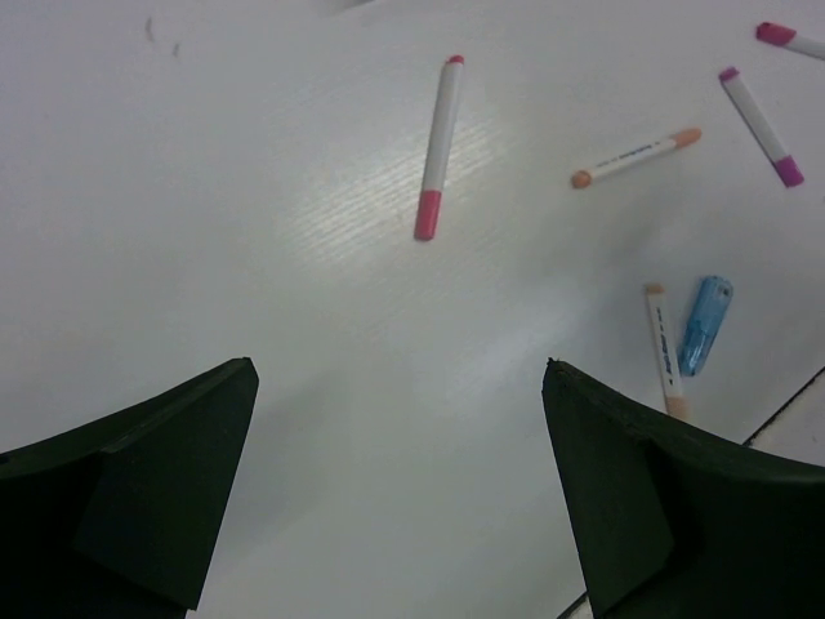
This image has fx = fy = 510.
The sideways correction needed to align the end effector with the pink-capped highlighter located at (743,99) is 28.2 centimetres right.
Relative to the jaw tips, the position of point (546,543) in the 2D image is lower.
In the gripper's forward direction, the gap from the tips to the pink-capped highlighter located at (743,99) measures 32.0 centimetres.
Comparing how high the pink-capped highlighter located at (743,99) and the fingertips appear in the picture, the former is higher.
